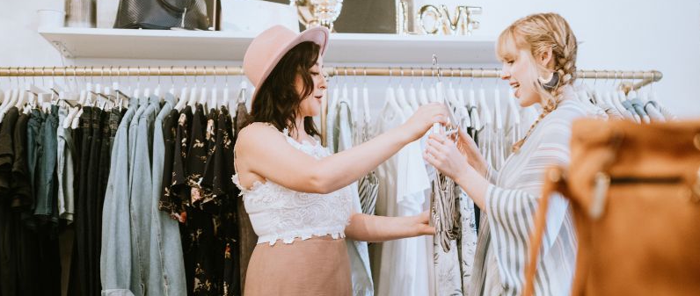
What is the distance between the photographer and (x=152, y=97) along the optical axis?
8.50 feet

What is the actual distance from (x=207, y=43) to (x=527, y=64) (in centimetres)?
155

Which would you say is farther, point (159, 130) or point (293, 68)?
point (159, 130)

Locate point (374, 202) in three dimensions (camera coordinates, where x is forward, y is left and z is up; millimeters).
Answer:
(2472, -93, -209)

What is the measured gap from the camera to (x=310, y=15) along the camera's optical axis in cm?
269

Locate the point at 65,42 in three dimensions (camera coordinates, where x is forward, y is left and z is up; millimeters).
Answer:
(2870, 1261, 468)

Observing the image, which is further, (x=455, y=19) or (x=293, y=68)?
(x=455, y=19)

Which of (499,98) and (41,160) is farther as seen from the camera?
(499,98)

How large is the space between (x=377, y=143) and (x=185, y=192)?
2.97 ft

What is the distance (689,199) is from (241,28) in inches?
100

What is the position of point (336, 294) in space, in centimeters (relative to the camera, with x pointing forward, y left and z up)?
(191, 4, -43)

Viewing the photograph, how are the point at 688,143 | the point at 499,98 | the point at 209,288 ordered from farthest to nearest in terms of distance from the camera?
the point at 499,98, the point at 209,288, the point at 688,143

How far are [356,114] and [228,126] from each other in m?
0.53

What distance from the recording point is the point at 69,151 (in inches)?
98.0

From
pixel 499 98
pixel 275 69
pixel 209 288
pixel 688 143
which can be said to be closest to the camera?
pixel 688 143

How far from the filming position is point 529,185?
5.07ft

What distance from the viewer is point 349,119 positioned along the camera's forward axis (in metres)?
2.63

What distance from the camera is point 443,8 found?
3.01 m

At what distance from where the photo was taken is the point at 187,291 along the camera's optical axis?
8.04 ft

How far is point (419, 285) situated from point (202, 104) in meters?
1.09

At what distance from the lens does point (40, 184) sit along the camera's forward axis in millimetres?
2430

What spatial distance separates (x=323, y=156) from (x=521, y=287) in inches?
32.0

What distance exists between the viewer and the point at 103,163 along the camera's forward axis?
2471mm
